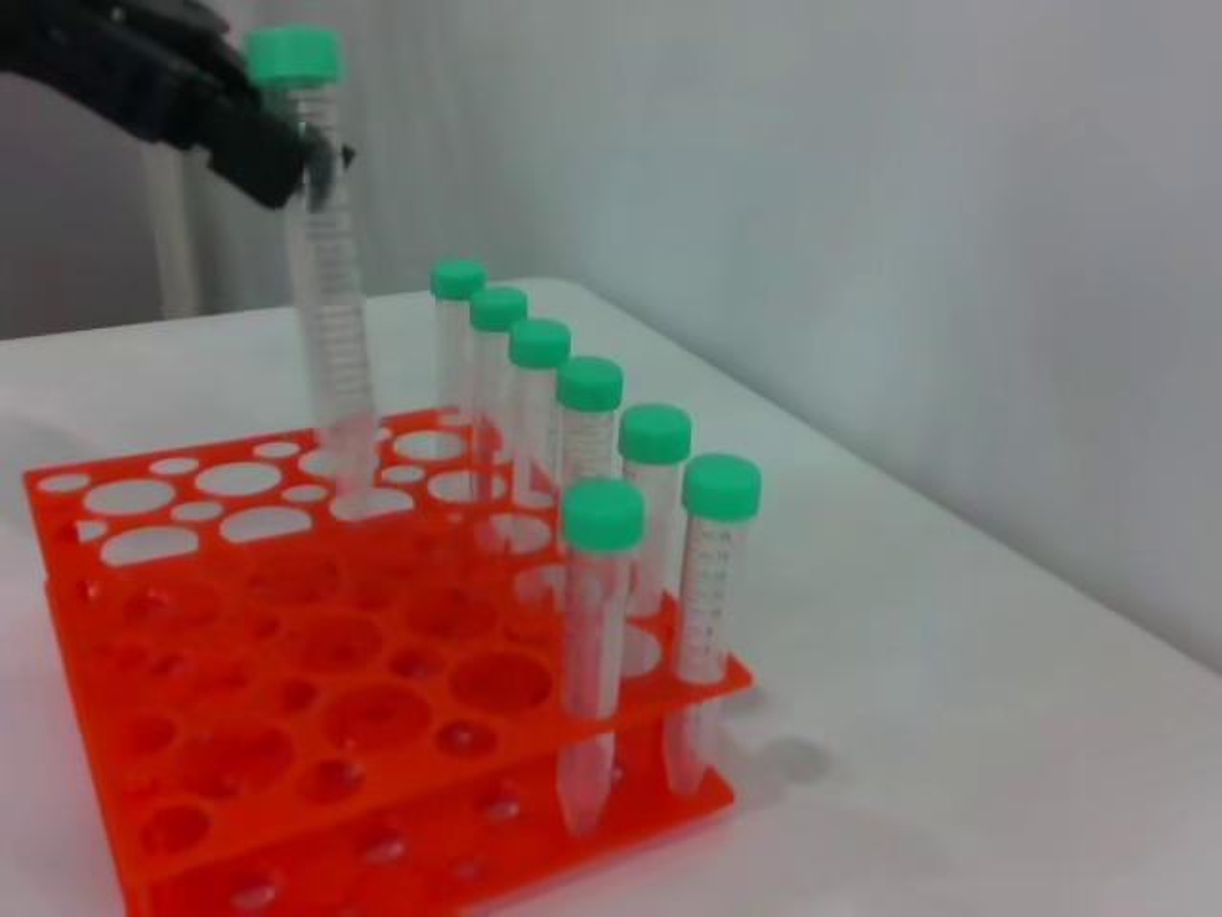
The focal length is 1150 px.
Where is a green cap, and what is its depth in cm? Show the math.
Location: (600, 507)
Edges: (562, 514), (642, 514)
Span in the image = 642 − 562 = 80 px
Real span ≈ 2.1 cm
Distance from the camera = focal length × real span / span in the image = 1150 × 2.1 / 80 = 30.2 cm
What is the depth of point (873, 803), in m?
0.401
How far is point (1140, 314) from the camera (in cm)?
48.7
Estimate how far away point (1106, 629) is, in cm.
50.7
